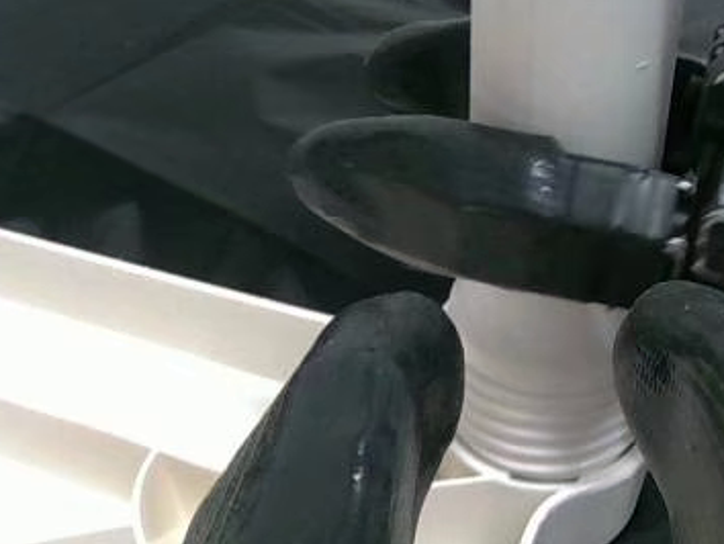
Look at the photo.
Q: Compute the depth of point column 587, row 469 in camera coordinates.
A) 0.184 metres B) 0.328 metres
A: A
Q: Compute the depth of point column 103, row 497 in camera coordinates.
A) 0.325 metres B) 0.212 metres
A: B
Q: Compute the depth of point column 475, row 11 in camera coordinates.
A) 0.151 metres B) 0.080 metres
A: A
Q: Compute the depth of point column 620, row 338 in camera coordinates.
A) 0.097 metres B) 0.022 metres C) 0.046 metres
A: A
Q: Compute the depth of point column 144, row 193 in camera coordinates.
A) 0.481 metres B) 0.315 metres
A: B
